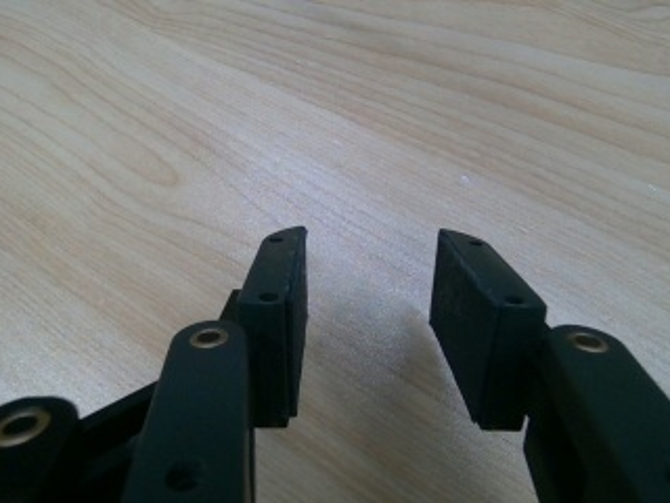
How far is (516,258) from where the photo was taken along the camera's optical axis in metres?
0.125

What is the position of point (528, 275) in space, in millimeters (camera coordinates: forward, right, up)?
(122, 52, -6)

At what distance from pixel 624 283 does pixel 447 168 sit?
0.058 metres

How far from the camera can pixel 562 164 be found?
0.138 metres

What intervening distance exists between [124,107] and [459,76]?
113 mm

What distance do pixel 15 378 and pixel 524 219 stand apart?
14.0 centimetres

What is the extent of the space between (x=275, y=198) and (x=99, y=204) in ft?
0.171

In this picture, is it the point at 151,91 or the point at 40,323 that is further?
the point at 151,91

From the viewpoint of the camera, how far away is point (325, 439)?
0.343 ft

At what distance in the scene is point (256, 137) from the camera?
14.5 centimetres

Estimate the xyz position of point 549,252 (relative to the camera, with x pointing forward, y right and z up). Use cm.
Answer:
(12.5, 5.9, 0.0)

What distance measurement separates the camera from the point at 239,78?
6.15 inches

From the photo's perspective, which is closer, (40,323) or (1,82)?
(40,323)

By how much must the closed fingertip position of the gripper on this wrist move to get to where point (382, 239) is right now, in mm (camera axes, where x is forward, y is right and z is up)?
(15, 5, 10)

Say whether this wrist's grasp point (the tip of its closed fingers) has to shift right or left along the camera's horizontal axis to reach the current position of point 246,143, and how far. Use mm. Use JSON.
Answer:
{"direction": "left", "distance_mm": 37}

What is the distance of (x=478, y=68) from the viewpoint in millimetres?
157

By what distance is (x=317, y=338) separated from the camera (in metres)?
0.115

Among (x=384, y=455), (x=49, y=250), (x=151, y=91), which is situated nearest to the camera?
(x=384, y=455)

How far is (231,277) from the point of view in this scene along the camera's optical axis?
12.3 cm

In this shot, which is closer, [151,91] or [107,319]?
[107,319]

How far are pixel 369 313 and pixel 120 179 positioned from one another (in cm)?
8.6

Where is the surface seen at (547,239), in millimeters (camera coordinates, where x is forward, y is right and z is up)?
(127, 59, 3)

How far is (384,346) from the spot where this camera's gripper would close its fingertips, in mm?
18

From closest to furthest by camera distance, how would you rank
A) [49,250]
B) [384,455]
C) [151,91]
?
1. [384,455]
2. [49,250]
3. [151,91]

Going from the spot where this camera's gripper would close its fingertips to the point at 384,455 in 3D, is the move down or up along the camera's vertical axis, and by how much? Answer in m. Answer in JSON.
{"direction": "down", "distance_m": 0.040}

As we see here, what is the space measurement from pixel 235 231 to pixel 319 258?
0.025 metres

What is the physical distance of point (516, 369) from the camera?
0.244 ft
